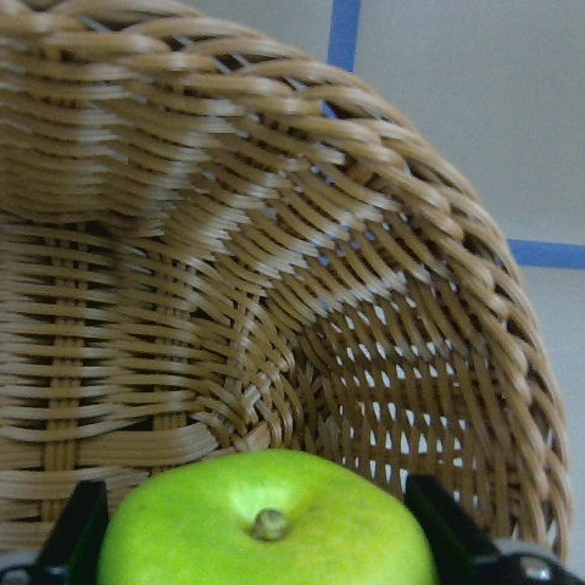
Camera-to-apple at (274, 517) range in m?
0.127
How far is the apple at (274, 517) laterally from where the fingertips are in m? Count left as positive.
-0.003
